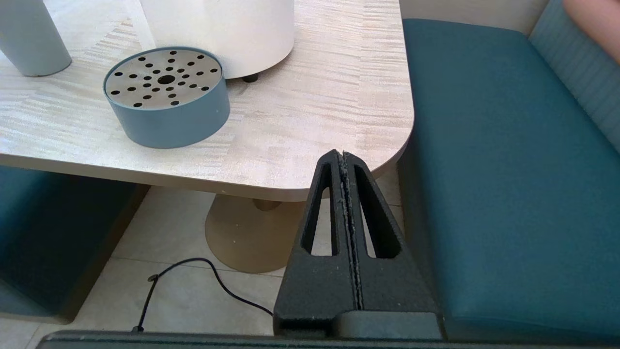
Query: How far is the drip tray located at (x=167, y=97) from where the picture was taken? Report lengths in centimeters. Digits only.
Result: 30.9
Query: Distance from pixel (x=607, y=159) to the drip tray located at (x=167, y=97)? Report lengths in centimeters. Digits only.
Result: 101.1
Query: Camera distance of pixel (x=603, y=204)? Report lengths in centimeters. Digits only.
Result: 69.1
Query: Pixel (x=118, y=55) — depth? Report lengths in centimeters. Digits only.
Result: 45.7
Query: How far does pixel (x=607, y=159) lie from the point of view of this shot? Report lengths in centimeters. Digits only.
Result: 78.1
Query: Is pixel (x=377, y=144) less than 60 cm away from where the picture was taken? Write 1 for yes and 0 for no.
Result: 1
